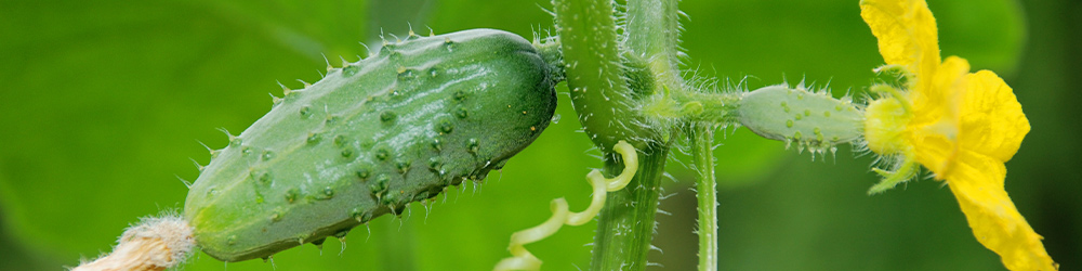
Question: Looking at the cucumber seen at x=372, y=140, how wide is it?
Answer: ~24 mm

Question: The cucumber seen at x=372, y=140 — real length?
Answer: ~63 mm

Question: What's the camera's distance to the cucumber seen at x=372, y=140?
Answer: ~226 mm

